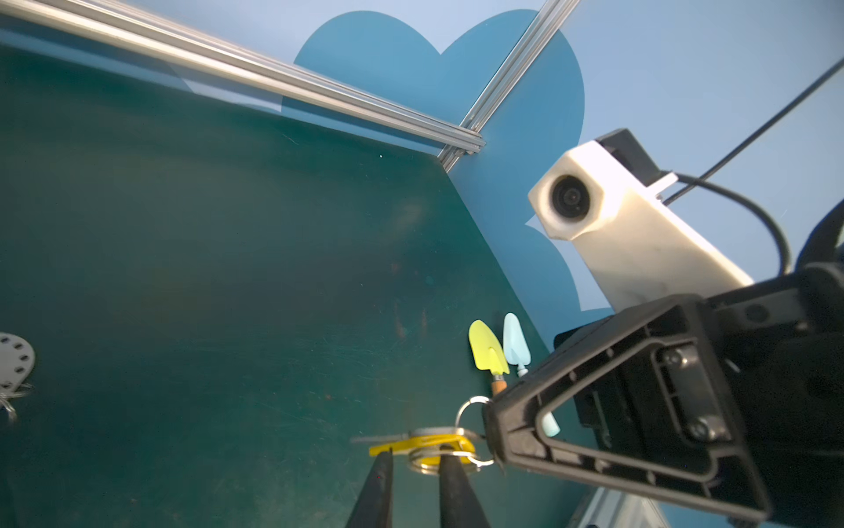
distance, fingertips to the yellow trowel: 39.4 cm
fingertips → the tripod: Not in the image
